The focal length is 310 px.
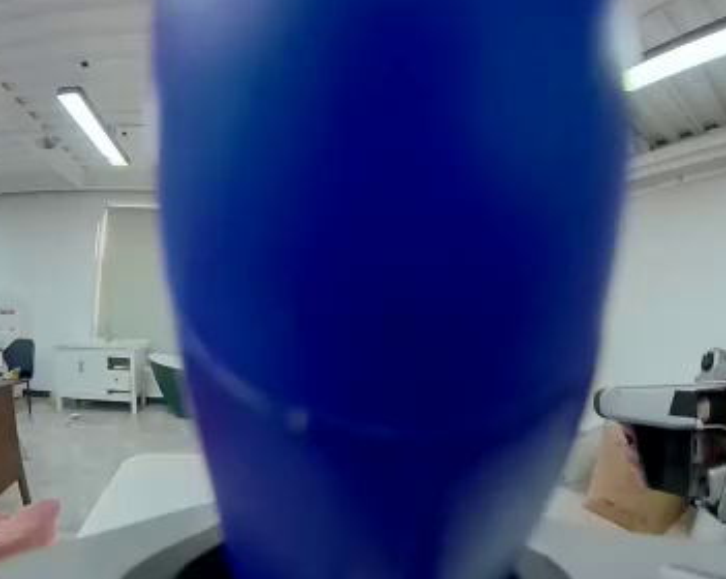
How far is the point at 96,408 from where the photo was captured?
2.76 meters

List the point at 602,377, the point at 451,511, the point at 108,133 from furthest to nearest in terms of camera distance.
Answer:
1. the point at 602,377
2. the point at 108,133
3. the point at 451,511

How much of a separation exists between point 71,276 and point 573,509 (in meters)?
5.67

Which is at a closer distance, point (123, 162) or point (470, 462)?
point (470, 462)

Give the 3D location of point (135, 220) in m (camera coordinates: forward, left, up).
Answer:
(3.528, 2.936, 1.004)

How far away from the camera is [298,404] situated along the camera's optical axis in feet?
0.18

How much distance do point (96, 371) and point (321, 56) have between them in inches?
158.55

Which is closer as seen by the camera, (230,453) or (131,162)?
(230,453)

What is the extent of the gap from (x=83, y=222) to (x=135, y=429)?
2745 mm

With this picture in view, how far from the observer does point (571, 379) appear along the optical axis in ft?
0.21

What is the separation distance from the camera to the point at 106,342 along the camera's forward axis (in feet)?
9.53

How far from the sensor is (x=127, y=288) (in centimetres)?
341.4

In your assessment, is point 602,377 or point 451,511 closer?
point 451,511

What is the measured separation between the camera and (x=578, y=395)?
0.211 ft

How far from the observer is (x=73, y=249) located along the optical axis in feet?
10.10

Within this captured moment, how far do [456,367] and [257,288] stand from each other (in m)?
0.04

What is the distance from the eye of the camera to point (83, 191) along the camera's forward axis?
3178 mm

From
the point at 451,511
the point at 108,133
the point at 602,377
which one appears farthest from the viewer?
the point at 602,377

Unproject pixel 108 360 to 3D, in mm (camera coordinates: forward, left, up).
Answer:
(2762, 2808, -699)

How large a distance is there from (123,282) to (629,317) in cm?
568.5

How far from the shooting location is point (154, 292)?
140.23 inches

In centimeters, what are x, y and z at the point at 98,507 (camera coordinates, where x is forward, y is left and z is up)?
(58.5, 77.4, -60.8)

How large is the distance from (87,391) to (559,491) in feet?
15.52
